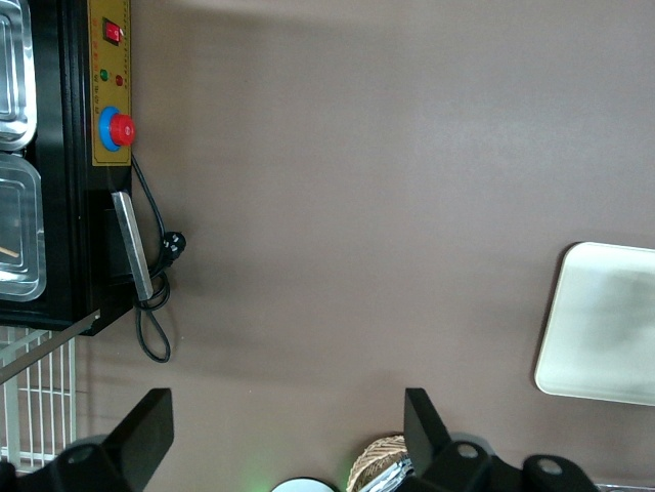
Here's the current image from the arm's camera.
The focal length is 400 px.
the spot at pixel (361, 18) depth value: 0.538 m
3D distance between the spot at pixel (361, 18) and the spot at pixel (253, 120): 0.202 m
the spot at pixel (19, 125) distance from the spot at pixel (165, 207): 0.205 m
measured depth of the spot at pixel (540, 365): 0.632 m
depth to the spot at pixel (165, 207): 0.600 m
